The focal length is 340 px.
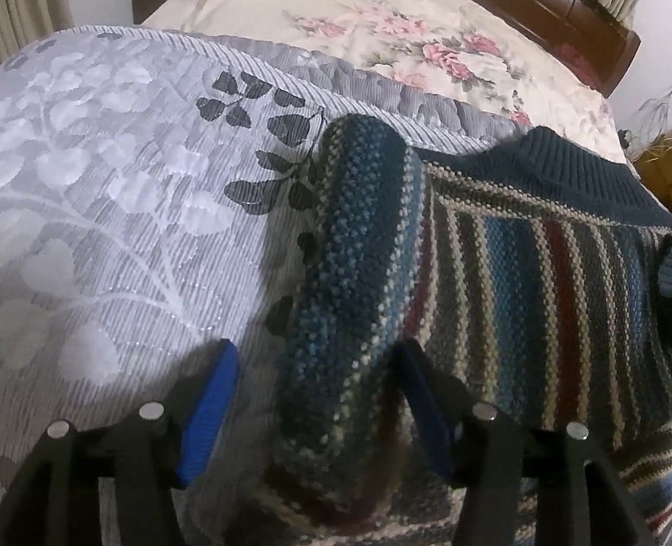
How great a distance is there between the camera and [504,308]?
14.0 centimetres

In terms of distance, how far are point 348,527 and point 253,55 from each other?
260mm

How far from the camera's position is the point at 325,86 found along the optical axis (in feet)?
0.684

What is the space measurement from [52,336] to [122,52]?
0.183 metres

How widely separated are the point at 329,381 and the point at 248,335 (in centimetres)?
3.9

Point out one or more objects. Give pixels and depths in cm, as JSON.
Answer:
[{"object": "small sweater", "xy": [553, 300], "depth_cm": 14.1}, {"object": "pale grey bedspread", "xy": [59, 190], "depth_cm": 10.2}, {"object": "cream floral quilt", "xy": [372, 15], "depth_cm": 62.3}]

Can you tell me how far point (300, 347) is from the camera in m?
0.103

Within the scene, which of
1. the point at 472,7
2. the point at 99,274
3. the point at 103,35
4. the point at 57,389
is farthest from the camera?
the point at 472,7

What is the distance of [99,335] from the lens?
0.091 m

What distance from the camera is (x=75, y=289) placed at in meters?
0.092

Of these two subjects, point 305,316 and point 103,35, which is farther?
point 103,35

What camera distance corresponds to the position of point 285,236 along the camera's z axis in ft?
0.489

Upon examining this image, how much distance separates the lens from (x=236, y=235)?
5.40 inches

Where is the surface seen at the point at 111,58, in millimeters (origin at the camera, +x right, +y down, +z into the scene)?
(-140, -135, 145)

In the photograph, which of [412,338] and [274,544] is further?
[412,338]

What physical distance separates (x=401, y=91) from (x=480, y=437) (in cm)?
23.0

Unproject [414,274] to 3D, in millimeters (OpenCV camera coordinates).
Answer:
(30, 1, 126)

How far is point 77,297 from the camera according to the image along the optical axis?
0.091 metres
